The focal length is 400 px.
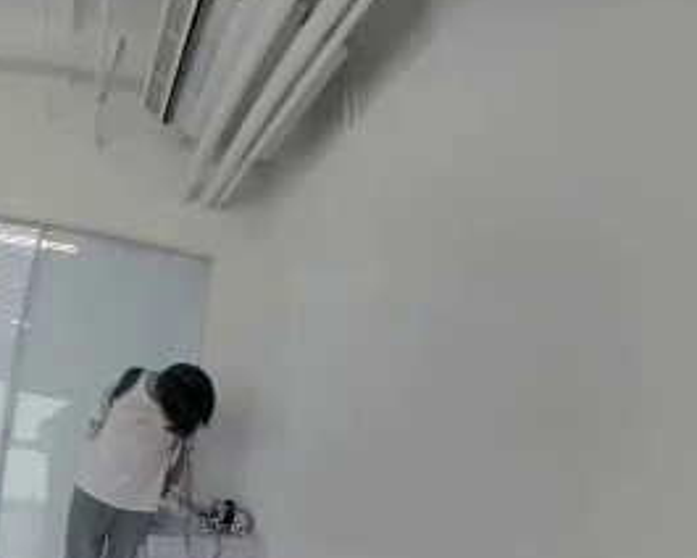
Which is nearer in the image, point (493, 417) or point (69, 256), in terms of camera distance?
point (493, 417)

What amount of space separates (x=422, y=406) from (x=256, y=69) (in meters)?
1.586

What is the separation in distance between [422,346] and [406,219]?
1.544 ft

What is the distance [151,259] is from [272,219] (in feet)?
2.683

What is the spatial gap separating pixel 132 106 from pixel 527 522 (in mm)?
3232

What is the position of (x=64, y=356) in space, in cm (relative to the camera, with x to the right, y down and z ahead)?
(-162.6, 36.5, 190.1)

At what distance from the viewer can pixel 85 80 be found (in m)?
2.551

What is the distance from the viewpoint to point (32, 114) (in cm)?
228.9

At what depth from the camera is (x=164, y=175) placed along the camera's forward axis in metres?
2.647

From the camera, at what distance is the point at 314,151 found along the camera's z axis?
234.6cm

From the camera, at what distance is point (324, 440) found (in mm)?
1486

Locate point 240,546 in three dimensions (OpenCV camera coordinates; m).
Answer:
(-0.397, 1.144, 1.428)

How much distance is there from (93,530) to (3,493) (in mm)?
946

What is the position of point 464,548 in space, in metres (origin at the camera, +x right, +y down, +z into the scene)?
(0.332, 0.612, 0.870)

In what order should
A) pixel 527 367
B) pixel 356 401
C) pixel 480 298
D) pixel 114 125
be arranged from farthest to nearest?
pixel 114 125 > pixel 356 401 > pixel 480 298 > pixel 527 367

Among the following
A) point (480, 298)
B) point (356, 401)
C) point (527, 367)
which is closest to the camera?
point (527, 367)

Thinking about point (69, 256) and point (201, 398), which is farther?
point (69, 256)

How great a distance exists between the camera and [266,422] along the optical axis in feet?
6.294

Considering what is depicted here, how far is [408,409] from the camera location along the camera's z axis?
3.963ft

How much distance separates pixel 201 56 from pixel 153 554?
230.5cm

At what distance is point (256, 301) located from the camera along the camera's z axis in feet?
8.325

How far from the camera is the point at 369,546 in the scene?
109.7 centimetres
